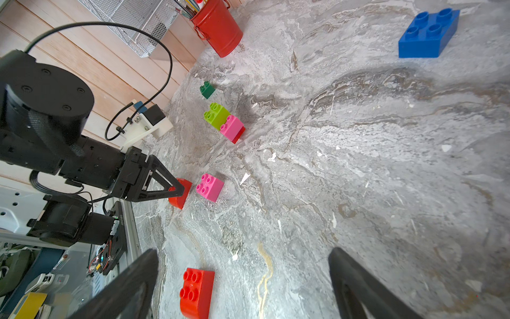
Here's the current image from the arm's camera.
**If a torch held at the camera lights two identical objects, which ends up lit more strongly, the lime green brick at 216,115 or the blue brick at 431,30?**
The blue brick.

**Which would a tape measure from the camera show a smaller reading for, the pink brick at 209,187 or the blue brick at 431,30?**
The blue brick.

**In which direction, leftward or rightward from the camera, would a sideways sweep of the pink brick at 209,187 bring it into contact with the blue brick at 431,30?**
Rightward.

**To push the blue brick at 431,30 closer to the pink brick at 209,187, which way in the camera image should the gripper shove it, right or left?**
Left.

